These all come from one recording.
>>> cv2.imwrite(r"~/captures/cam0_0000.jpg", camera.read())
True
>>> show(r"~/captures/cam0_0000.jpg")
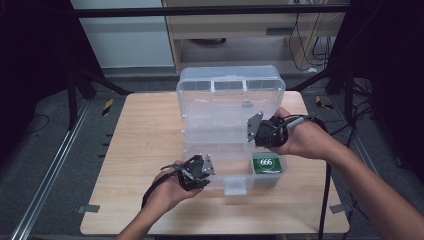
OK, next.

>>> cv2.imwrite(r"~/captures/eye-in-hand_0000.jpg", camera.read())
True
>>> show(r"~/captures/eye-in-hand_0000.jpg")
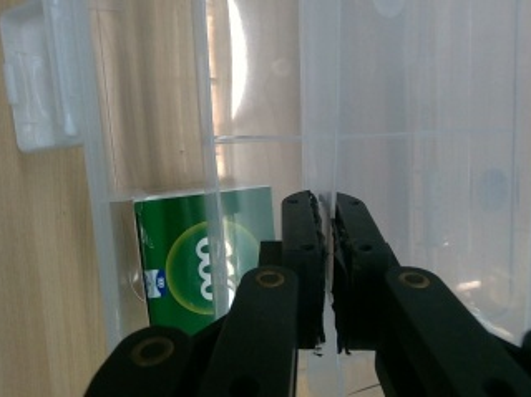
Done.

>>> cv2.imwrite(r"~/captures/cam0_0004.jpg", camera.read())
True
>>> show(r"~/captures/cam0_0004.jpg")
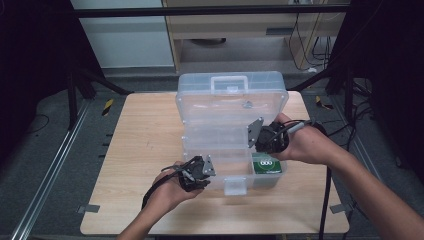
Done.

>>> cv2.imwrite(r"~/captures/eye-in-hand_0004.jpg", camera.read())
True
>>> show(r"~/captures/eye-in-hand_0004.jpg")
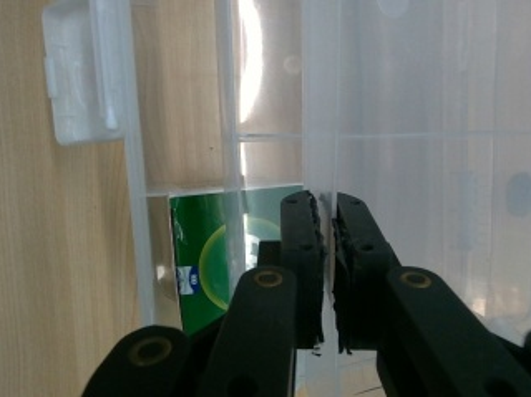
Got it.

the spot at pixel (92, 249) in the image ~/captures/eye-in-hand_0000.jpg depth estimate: 257mm
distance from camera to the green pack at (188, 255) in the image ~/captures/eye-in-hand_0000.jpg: 195mm
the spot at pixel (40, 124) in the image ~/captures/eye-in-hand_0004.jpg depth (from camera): 234mm
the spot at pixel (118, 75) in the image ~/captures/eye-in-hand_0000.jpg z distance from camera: 253mm
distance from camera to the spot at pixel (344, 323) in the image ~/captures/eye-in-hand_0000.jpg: 80mm
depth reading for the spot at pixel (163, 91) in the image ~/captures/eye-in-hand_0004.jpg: 255mm
